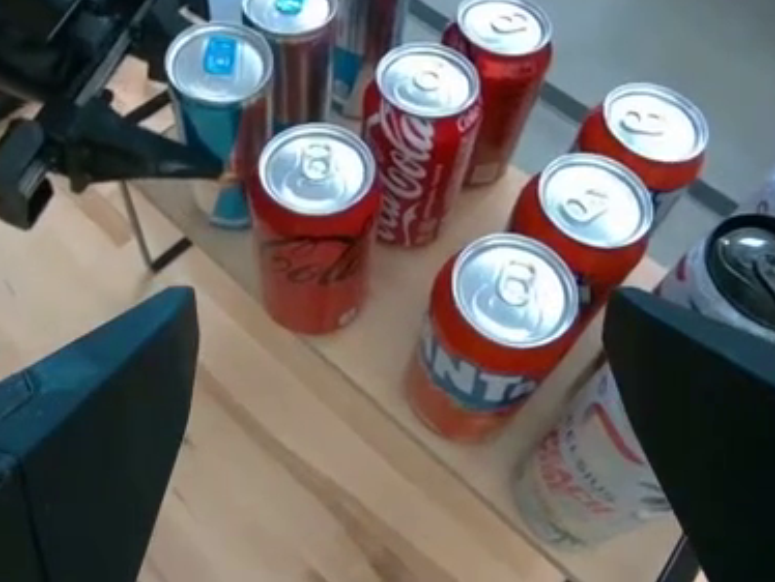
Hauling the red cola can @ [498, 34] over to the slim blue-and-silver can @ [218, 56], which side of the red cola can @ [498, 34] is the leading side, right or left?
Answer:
left
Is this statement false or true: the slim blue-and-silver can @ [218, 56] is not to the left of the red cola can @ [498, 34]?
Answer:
false
